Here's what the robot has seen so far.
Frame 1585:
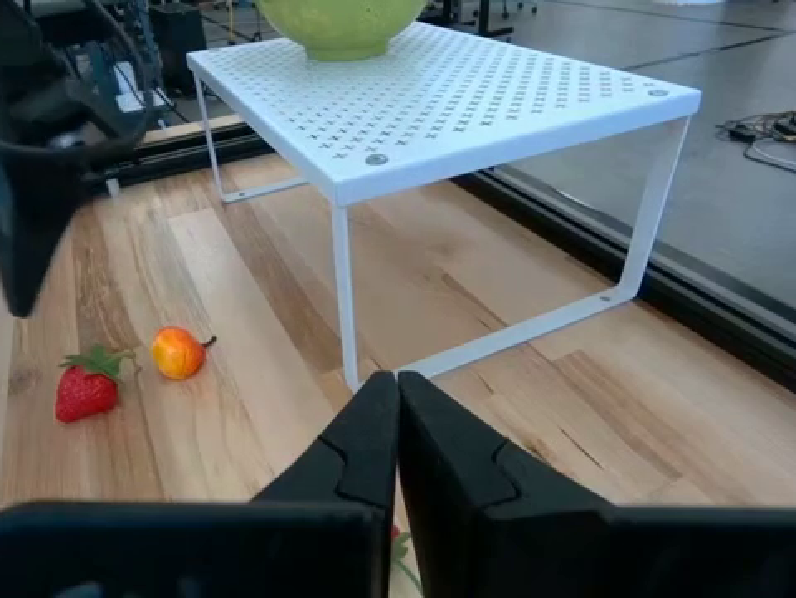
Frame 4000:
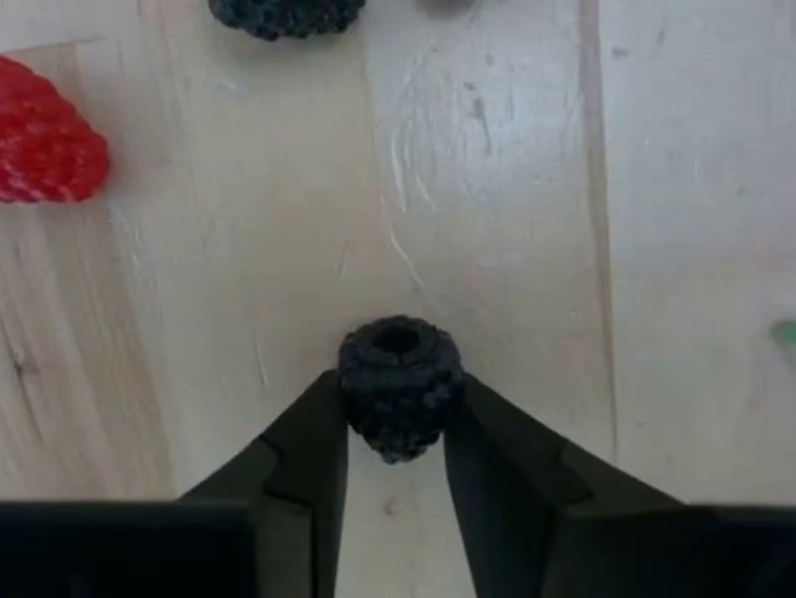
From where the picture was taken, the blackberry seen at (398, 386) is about 0.085m away.
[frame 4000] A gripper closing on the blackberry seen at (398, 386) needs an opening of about 0.020m.
